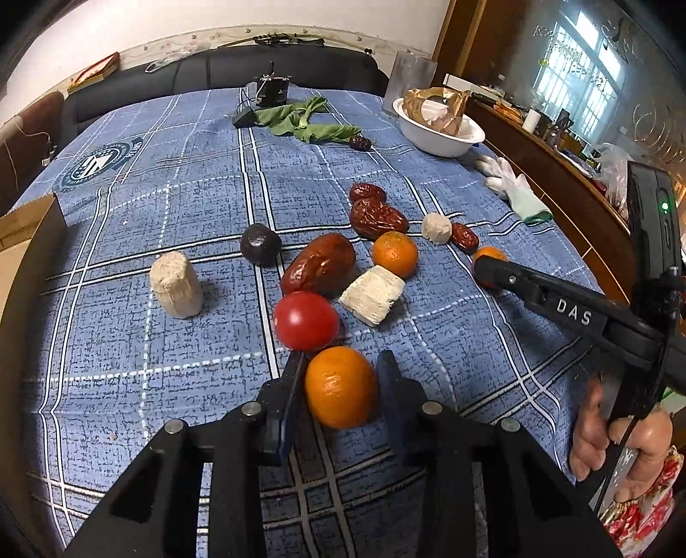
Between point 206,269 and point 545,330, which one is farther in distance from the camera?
point 545,330

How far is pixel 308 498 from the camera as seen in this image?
0.282 feet

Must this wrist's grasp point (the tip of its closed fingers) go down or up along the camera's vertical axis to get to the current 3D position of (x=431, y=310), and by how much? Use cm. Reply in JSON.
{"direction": "up", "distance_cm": 2.1}

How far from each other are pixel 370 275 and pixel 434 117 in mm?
342

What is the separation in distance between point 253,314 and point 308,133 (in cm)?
23.7

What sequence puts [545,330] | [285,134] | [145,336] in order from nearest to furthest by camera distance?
[145,336] < [545,330] < [285,134]

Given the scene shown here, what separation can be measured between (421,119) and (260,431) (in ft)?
1.307

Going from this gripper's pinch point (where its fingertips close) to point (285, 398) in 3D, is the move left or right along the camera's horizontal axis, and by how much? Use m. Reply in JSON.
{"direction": "left", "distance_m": 0.019}

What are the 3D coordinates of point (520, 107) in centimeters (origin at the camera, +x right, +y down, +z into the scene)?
(71.8, -72.8, 68.4)

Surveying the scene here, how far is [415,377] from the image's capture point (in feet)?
0.430

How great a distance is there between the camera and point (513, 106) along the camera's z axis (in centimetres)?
69.6

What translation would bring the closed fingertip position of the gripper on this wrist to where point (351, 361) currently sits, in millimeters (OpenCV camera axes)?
(4, -6, -27)

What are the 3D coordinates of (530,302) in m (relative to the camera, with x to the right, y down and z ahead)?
(0.095, 0.007, 0.108)

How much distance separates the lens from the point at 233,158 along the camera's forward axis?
23.1cm

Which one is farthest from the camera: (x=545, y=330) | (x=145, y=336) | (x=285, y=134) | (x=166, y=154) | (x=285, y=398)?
(x=285, y=134)

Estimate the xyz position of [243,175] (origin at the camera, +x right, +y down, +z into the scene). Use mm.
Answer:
(-88, -102, 211)

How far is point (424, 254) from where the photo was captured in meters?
0.194

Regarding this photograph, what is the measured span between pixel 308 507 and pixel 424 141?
0.398m

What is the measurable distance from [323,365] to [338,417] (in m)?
0.022

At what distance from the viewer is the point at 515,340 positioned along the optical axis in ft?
0.527

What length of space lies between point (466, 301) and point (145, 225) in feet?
0.818

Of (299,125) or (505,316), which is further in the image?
(299,125)

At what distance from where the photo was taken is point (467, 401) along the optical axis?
126 millimetres

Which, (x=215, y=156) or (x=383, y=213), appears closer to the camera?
(x=383, y=213)

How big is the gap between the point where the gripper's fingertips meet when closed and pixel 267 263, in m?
0.073

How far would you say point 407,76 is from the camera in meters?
0.355

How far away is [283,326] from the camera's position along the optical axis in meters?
0.115
